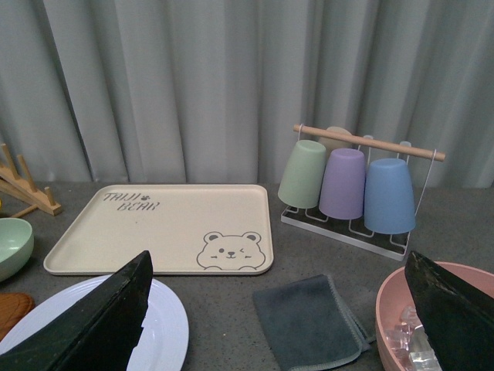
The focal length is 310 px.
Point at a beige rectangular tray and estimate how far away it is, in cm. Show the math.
Location: (211, 228)
Edges: (67, 229), (270, 229)
Size in the image = 270 - 67 = 203 px
Actual size: about 39.7 cm
Depth = focal length * actual size / size in the image = 310 * 39.7 / 203 = 60.6 cm
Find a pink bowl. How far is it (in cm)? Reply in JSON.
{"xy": [387, 316], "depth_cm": 37.9}
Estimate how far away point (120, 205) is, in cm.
68.3
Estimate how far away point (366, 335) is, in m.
0.397
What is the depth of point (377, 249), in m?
0.546
